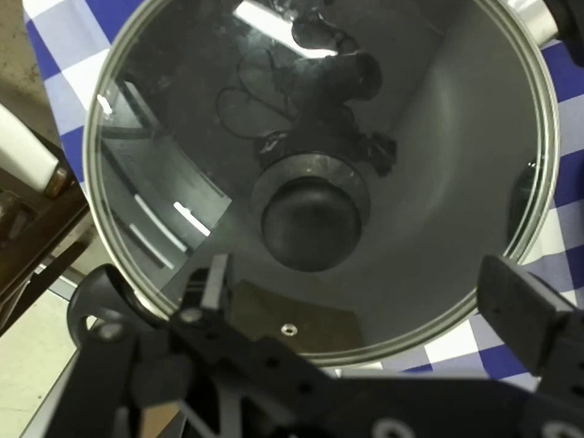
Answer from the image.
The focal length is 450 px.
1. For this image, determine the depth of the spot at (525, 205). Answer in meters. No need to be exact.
0.23 m
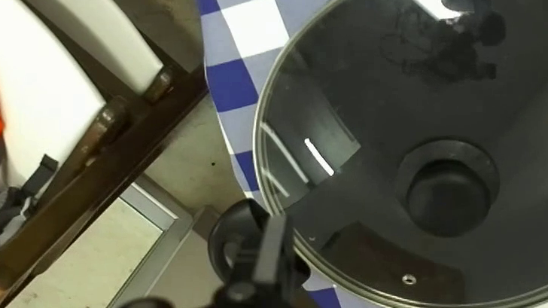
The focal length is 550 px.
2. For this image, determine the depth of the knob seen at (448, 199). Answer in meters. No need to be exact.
0.30 m
